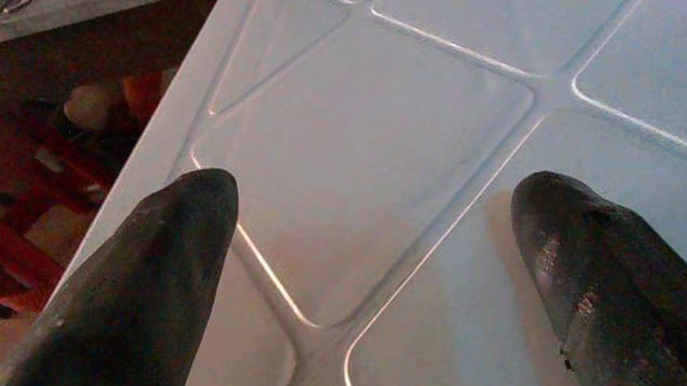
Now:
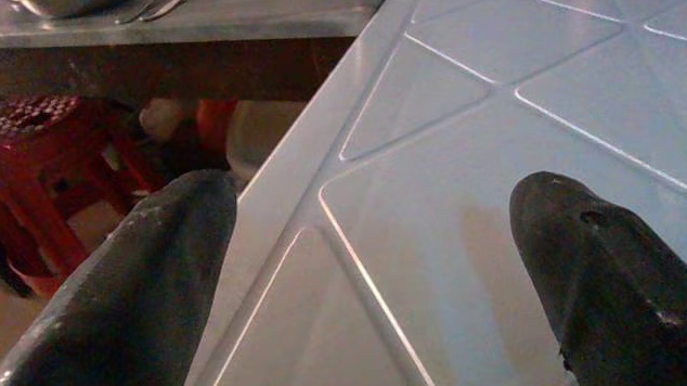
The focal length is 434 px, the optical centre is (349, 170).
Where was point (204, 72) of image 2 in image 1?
[96, 52]
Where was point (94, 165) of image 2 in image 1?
[33, 171]
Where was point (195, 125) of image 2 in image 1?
[126, 106]
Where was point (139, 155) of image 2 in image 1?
[76, 150]
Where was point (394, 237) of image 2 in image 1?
[258, 177]
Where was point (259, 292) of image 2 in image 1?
hidden
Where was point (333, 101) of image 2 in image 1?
[203, 57]
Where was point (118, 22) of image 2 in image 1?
out of view
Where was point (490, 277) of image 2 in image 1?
[339, 192]
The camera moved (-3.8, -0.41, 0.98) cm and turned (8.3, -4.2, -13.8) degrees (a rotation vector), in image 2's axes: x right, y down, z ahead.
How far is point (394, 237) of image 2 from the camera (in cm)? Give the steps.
Match in image 1: (258, 177)
Lens distortion: small
With the camera's turn undone = (258, 177) rotated by (-8.3, 4.2, 13.8) degrees = (283, 221)
Parallax in x = 283 - 394 = -111 px
Pixels from centre = 283 - 349 = -66 px
Depth = (focal length × move right - pixels from centre × move ahead) / parallax = (434 × (-3.8) - (-66) × 0.98) / (-111) = (-1649.2 - (-64.68)) / (-111) = -1584.52 / (-111) = 14.3 cm
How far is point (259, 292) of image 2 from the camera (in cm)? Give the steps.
Match in image 1: hidden, so can't triangulate
Estimated depth ≈ 13.2 cm
